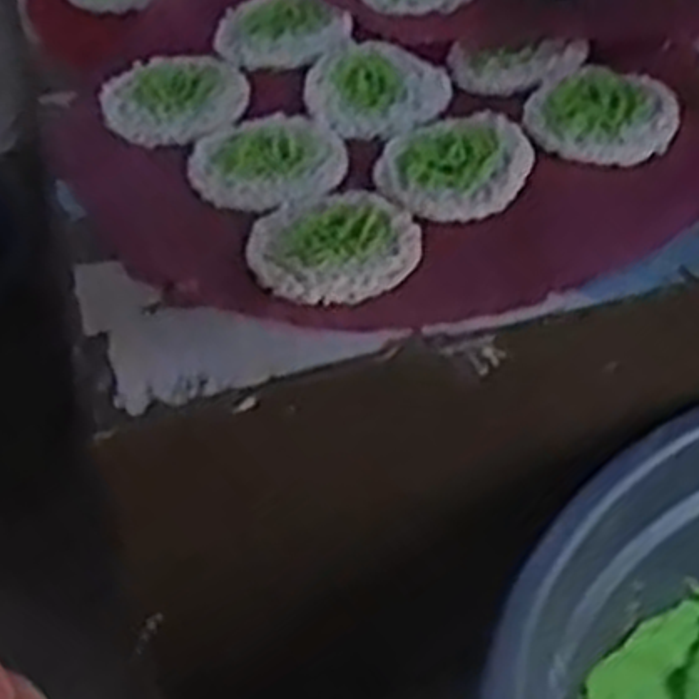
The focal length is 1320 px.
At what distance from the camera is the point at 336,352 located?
1.888 ft

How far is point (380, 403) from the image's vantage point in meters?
0.580

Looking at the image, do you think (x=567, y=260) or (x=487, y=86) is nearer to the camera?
(x=567, y=260)

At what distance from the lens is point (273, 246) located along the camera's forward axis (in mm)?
615

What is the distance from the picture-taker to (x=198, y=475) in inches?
23.22

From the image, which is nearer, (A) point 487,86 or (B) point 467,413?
(B) point 467,413

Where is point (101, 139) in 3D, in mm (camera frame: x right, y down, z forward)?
(-133, -113, 709)

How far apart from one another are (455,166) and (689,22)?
19.1cm

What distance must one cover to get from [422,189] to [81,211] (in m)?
0.171

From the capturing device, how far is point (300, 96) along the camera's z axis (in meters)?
0.710

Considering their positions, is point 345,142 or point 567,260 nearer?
point 567,260

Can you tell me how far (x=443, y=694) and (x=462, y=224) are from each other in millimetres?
249

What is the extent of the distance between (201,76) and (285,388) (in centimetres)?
24.3

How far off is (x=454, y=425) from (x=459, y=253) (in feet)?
0.259

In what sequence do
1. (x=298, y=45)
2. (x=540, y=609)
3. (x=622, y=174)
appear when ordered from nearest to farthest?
(x=540, y=609) → (x=622, y=174) → (x=298, y=45)

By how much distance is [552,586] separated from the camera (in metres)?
0.566

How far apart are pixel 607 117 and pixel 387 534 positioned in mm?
237

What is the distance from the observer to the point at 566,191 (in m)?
0.640

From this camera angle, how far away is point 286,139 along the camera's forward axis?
0.678 meters

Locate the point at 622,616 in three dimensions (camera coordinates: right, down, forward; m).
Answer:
(0.127, 0.124, 0.619)

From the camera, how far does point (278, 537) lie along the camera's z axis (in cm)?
64.2

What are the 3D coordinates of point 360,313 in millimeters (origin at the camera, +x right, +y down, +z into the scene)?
(5, -16, 590)

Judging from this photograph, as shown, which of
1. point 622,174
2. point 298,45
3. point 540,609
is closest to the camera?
point 540,609
